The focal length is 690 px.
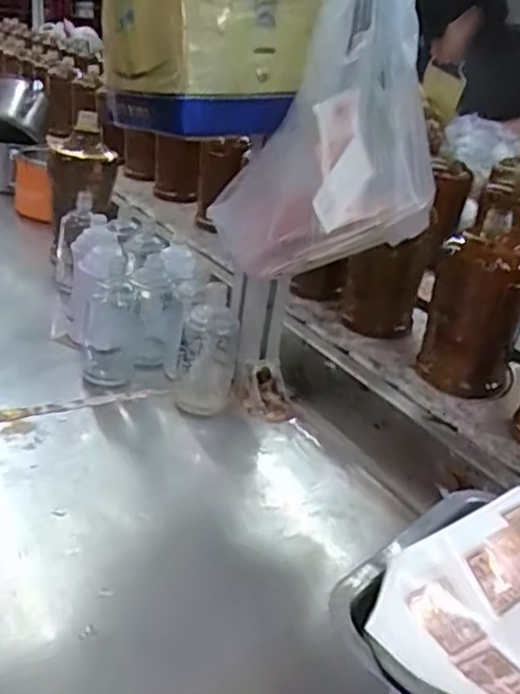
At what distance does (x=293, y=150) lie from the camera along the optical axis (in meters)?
0.521

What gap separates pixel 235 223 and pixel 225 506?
0.235 metres

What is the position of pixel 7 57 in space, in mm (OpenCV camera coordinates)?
(-676, -773, 1770)

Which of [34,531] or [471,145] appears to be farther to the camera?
[471,145]

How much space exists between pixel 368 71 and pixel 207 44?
0.121 meters

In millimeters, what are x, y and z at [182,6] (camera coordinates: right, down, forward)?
(-53, -234, 461)

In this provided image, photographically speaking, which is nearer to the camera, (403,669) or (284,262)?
(403,669)

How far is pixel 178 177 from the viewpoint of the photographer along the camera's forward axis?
1.200 meters

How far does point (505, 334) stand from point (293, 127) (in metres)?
0.325

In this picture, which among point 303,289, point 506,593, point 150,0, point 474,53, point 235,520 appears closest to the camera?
point 506,593

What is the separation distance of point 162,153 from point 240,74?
0.737 metres

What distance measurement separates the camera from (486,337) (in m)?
0.701

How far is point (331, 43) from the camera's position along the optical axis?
50.3 cm

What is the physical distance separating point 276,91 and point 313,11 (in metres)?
0.063

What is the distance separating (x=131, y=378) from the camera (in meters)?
0.699

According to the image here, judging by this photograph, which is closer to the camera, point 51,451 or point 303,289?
point 51,451

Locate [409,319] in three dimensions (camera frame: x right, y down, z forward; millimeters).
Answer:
(179, -33, 845)

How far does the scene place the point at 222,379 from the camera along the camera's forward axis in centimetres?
69.1

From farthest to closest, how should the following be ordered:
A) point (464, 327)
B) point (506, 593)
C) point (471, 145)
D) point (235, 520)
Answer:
point (471, 145), point (464, 327), point (235, 520), point (506, 593)

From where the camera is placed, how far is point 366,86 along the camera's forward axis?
1.668ft

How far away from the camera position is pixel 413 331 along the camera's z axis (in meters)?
0.847

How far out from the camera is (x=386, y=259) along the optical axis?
2.616 feet

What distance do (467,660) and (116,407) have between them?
15.29 inches
